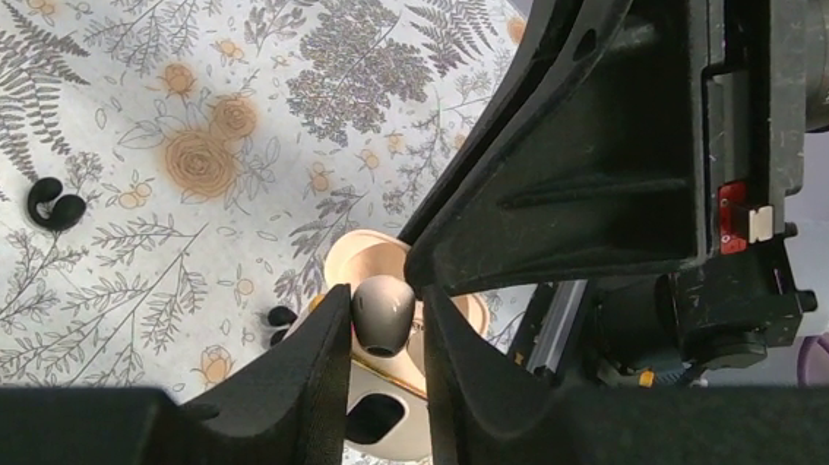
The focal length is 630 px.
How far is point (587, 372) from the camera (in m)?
0.464
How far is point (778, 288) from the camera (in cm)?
37.3
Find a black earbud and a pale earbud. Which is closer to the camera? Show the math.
Black earbud: pixel (65, 214), depth ≈ 30.4 cm
Pale earbud: pixel (383, 299), depth ≈ 14.3 cm
Compare the depths: 14.3 < 30.4
Closer: pale earbud
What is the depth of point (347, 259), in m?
0.170
